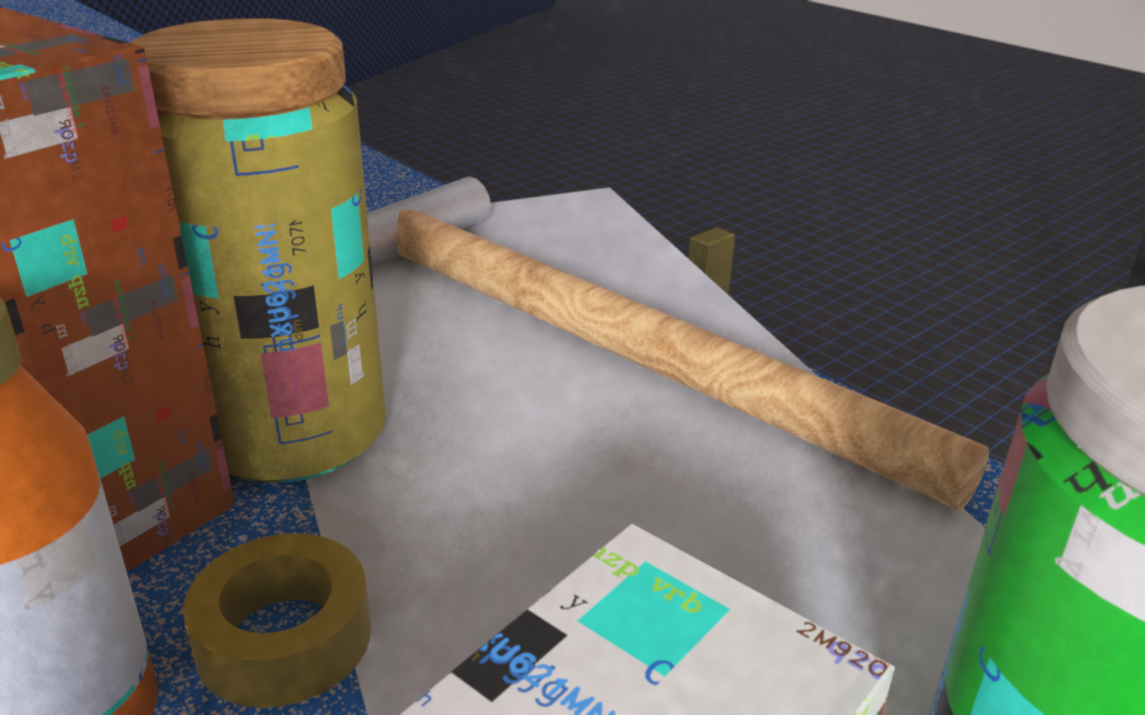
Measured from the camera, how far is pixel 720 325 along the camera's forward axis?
0.476 m

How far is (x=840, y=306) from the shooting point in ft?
7.955

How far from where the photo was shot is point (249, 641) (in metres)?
0.279

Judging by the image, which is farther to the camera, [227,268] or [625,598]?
[227,268]

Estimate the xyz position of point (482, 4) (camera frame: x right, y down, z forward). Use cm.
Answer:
(-40.8, -160.6, 457.5)

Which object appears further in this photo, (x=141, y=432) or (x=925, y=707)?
(x=141, y=432)

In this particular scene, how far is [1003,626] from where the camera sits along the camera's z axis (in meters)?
0.199

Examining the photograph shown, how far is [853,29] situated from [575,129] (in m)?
2.049

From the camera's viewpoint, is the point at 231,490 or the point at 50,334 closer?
the point at 50,334

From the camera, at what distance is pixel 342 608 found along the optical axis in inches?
11.43

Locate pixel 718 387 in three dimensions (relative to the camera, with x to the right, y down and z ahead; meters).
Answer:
(0.059, 0.012, 0.405)

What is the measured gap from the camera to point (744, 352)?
0.406m

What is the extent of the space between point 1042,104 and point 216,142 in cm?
415.3

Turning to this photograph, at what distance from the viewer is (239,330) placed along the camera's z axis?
1.079 feet

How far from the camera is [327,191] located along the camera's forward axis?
1.050 ft

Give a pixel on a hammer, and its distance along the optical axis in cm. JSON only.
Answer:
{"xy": [677, 347], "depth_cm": 41.7}

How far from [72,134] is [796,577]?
253 millimetres

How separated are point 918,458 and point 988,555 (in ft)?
0.510
